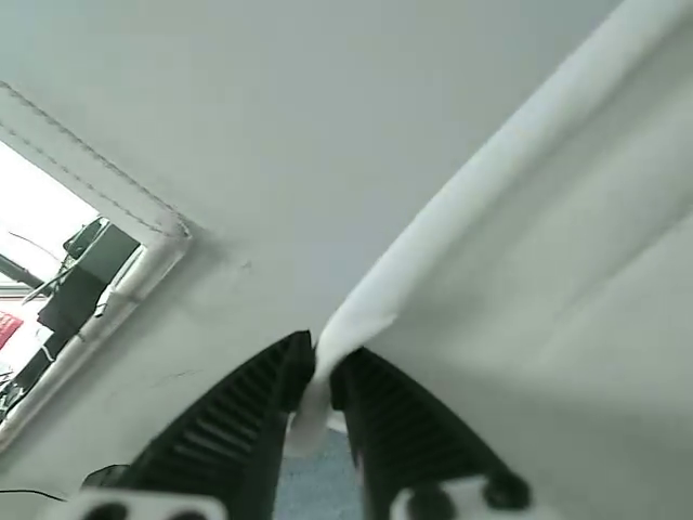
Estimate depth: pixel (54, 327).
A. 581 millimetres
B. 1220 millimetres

A

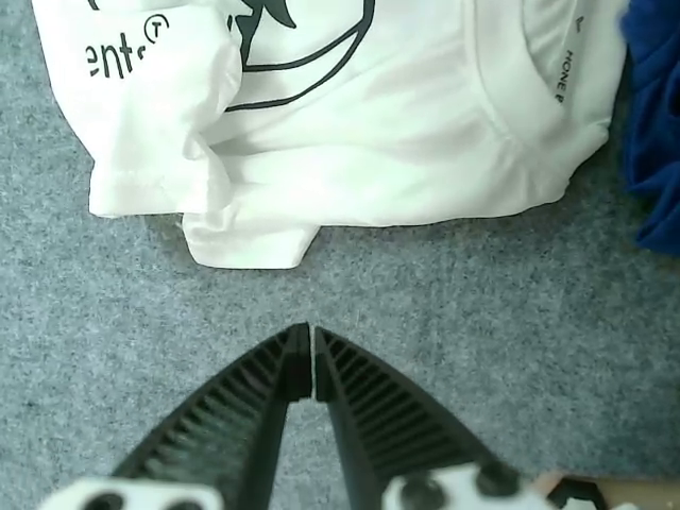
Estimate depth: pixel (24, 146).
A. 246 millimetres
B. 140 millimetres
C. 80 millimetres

A

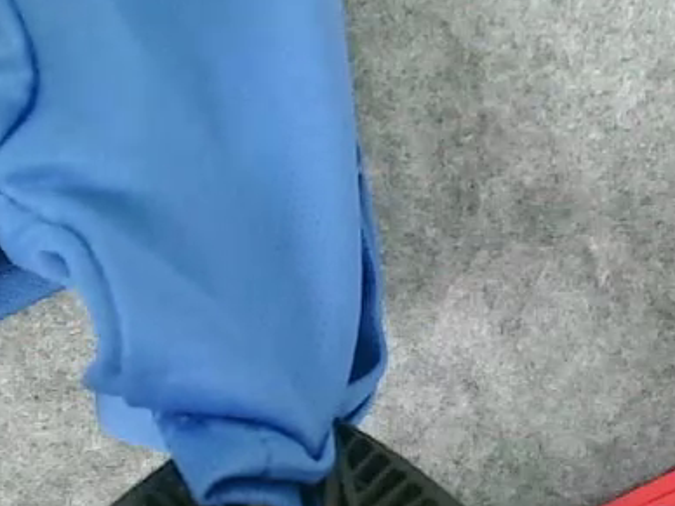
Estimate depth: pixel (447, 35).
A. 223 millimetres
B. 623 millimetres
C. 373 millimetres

A

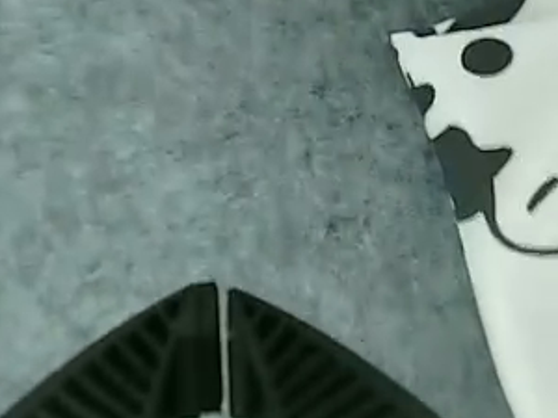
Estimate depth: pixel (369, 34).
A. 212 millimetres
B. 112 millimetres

A

